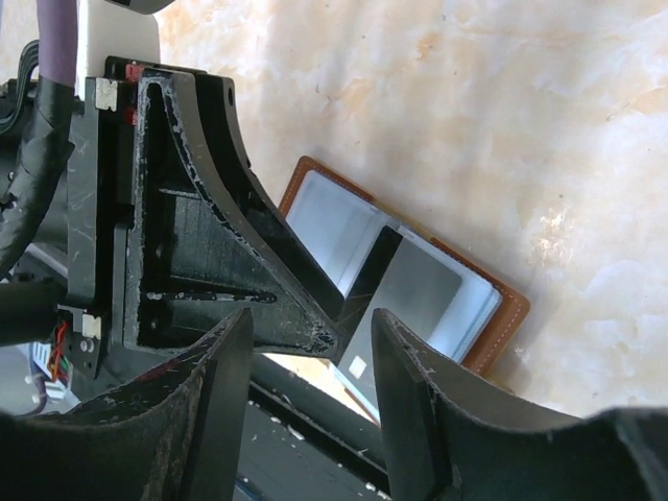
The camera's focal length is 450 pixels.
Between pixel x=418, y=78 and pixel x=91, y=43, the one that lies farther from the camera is pixel x=418, y=78.
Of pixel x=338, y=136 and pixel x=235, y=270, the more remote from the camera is pixel x=338, y=136.
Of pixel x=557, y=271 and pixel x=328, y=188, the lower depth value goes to pixel x=557, y=271.
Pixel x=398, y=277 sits 0.235 m from the camera.
